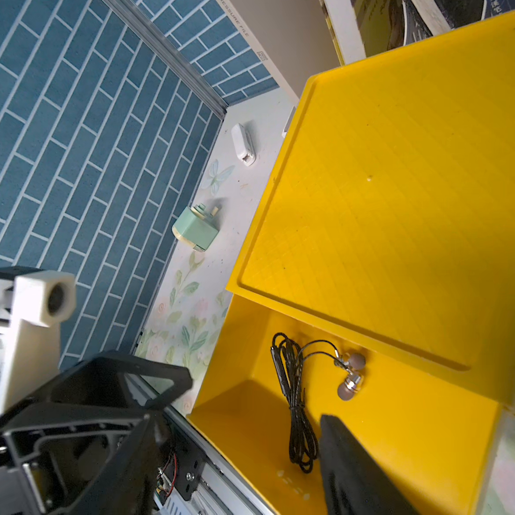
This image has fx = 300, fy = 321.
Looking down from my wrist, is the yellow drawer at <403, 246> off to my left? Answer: No.
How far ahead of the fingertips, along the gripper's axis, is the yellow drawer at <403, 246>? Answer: 9.6 centimetres.
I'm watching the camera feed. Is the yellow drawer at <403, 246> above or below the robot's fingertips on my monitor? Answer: Above.
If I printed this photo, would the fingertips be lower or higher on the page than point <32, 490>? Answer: Higher.
